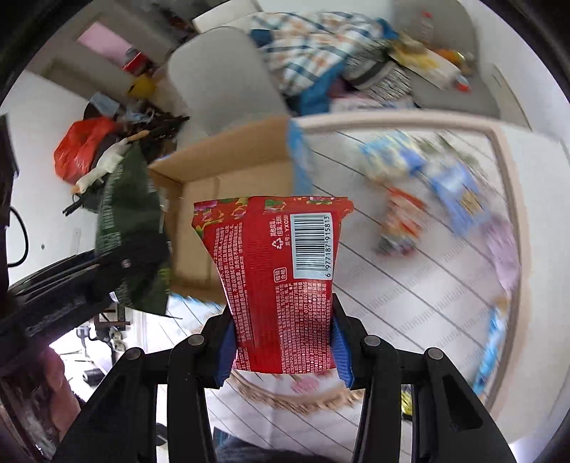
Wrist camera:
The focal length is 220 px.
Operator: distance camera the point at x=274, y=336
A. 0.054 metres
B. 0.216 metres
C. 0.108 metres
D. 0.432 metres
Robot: C.
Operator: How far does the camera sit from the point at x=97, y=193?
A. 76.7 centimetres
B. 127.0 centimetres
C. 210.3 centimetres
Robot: B.
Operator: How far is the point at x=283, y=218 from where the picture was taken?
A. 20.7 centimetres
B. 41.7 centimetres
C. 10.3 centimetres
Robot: C.
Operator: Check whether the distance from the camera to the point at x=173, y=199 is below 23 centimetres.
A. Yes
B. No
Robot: B.
